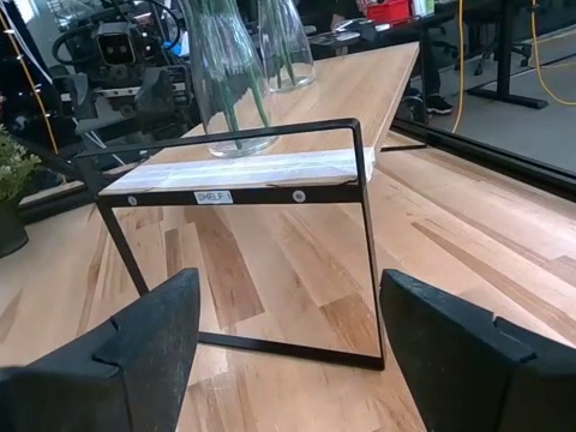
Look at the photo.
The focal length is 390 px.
How much distance separates the camera from pixel 429,138? Roughly is fine.
That's 0.61 meters.
How much distance separates the camera from pixel 324,84? Roughly is fine.
The camera is 0.44 meters from pixel 324,84.
Which has more distance from the camera: pixel 442,83 or pixel 105,339?
The farther one is pixel 442,83.
Give me the range from the camera to pixel 473,388. Roughly is fine.
I'd estimate 0.07 meters.
For this image, determine the depth of pixel 525,119. Roughly is fine.
Its depth is about 2.79 meters.
